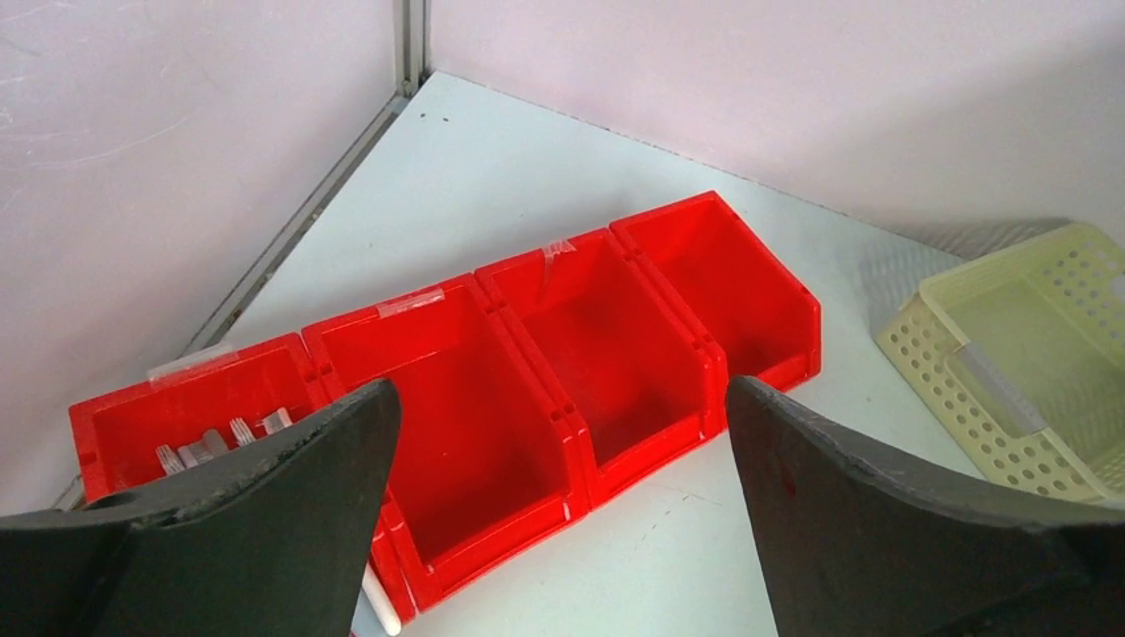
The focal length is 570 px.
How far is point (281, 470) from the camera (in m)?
0.089
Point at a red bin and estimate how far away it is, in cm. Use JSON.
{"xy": [625, 457], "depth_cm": 38.7}
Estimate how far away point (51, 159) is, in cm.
30.2
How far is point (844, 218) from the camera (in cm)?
66.3
